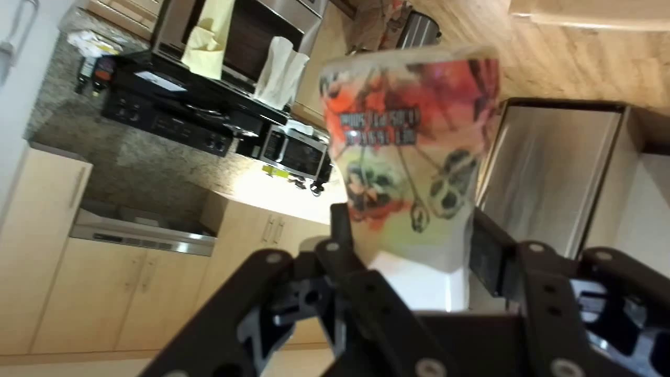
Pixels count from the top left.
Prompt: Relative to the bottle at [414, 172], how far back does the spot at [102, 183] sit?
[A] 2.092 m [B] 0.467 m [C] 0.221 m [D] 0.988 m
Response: [A]

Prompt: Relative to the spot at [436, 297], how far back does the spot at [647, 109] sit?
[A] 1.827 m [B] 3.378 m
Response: [A]

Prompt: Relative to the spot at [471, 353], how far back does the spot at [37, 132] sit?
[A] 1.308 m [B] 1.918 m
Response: [B]

